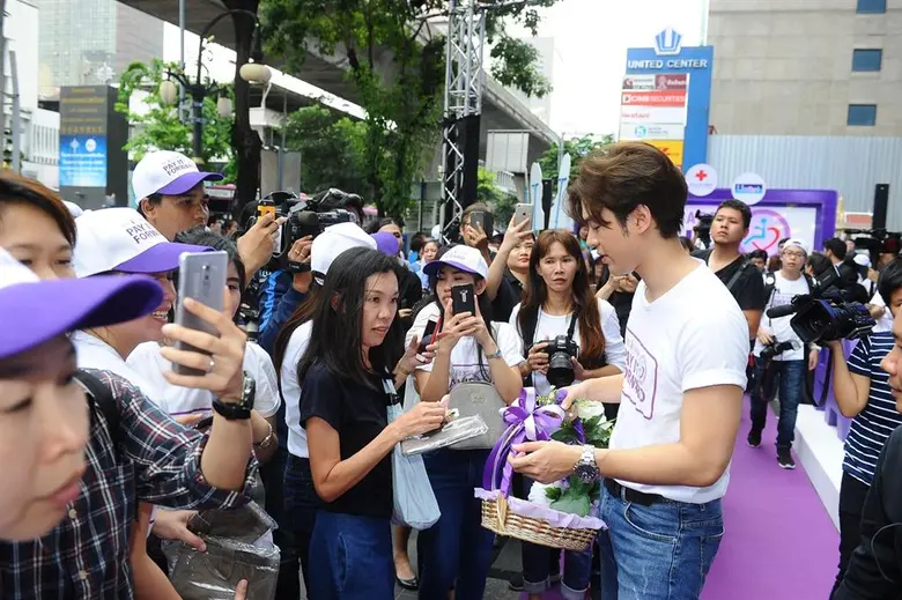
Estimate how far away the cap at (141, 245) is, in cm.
146.0
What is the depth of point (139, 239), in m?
1.385
